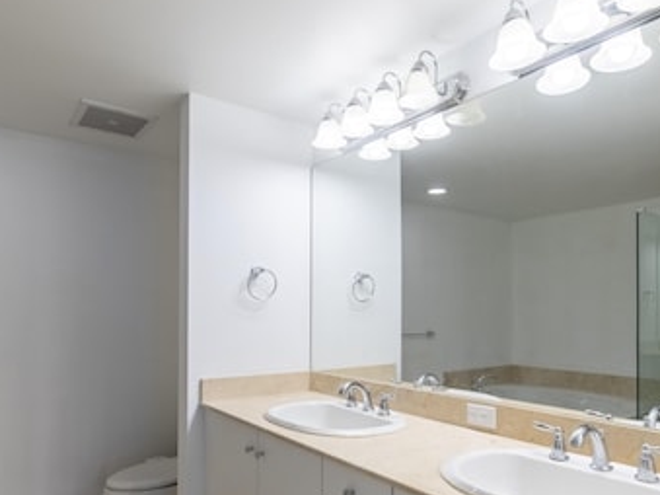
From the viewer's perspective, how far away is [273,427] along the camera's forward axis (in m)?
1.70

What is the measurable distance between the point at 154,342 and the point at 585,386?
245 centimetres

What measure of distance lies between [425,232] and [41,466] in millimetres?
2393

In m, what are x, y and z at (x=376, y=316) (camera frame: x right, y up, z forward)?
(0.22, -0.34, 2.34)

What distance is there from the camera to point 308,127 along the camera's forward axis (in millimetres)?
2659

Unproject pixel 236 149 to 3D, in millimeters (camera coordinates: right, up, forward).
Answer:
(-436, 445, 2395)

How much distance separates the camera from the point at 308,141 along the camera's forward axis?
104 inches

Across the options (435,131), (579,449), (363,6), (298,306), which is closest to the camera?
(579,449)

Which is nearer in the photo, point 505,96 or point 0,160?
point 505,96

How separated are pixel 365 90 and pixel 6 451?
2.56 meters

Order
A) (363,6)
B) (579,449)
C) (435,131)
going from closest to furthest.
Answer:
1. (579,449)
2. (363,6)
3. (435,131)

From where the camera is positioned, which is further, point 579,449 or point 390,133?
point 390,133

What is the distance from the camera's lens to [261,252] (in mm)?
2413

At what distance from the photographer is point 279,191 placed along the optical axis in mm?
2513

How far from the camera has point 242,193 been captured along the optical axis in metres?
2.38

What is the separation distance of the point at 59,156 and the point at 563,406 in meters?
2.81

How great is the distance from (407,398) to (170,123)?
1.79 meters

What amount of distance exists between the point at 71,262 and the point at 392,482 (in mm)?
2381

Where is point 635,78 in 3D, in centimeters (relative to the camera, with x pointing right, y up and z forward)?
(89, 48, 150)

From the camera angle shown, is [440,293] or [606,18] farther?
[440,293]

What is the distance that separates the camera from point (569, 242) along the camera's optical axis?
5.35ft

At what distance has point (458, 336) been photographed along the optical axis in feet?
6.41

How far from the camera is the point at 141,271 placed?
306 cm
